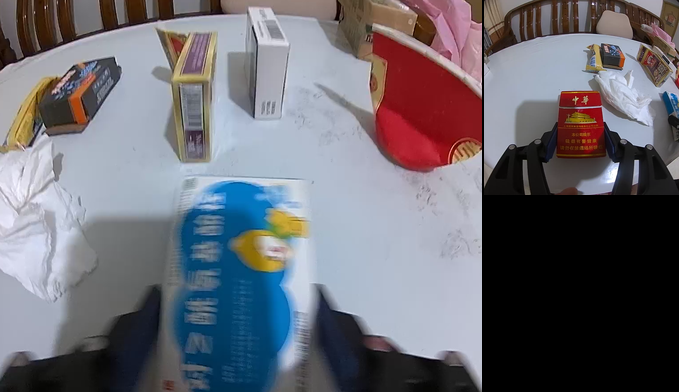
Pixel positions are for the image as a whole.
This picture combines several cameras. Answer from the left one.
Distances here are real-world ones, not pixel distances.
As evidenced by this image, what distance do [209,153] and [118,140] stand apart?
7.4 centimetres

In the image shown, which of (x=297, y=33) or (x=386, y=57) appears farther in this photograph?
(x=297, y=33)

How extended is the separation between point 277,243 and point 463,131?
0.139 m

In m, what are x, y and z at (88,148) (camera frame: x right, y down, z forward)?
(-0.112, -0.037, 0.178)

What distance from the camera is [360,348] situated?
69 millimetres

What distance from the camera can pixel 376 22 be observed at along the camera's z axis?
0.210m

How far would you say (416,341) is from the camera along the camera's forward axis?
0.345ft

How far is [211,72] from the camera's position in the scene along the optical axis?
130mm

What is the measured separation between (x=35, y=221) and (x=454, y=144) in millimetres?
257

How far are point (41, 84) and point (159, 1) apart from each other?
986 millimetres

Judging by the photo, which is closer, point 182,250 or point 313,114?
point 182,250

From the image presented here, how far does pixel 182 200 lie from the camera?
12.6 cm

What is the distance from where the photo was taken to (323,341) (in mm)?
86

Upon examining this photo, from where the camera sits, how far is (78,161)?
171mm

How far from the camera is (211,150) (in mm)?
161

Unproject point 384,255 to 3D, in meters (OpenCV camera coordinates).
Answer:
(0.079, 0.031, 0.133)

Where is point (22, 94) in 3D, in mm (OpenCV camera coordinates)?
(-269, -136, 244)

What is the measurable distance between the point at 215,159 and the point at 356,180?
0.089 metres

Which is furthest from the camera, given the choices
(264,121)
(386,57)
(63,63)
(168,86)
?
(63,63)

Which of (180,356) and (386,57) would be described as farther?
(386,57)

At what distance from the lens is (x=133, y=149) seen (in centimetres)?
17.5

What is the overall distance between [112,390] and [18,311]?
0.108 meters

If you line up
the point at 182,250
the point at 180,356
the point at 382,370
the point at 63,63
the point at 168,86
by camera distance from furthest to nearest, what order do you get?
the point at 63,63
the point at 168,86
the point at 182,250
the point at 180,356
the point at 382,370
